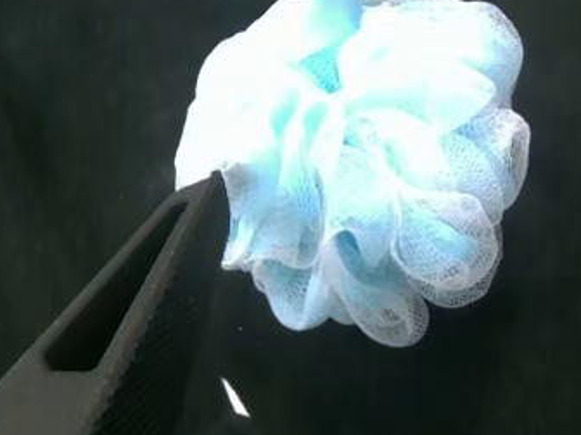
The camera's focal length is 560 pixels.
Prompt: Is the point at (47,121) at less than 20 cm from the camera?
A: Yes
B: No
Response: B

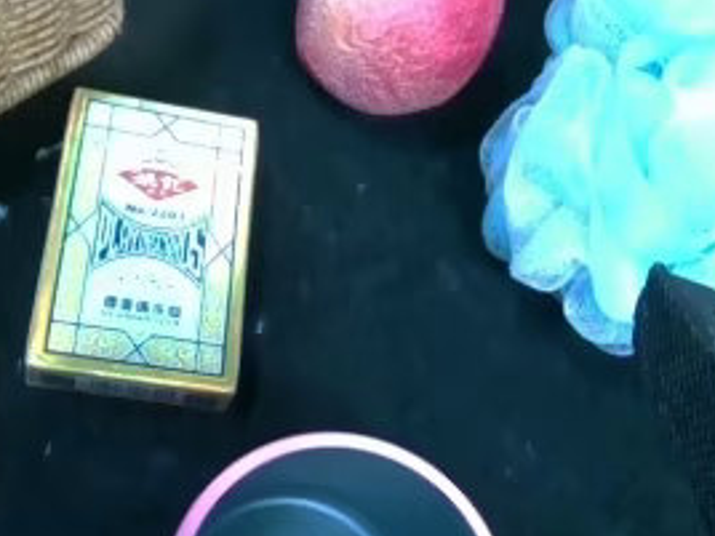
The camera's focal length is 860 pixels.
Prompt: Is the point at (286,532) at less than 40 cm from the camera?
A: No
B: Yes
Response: B

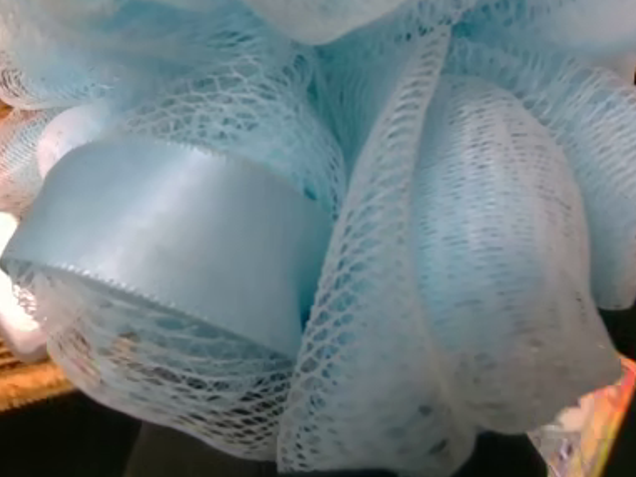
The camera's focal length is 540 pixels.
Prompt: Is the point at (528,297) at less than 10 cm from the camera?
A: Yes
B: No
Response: A

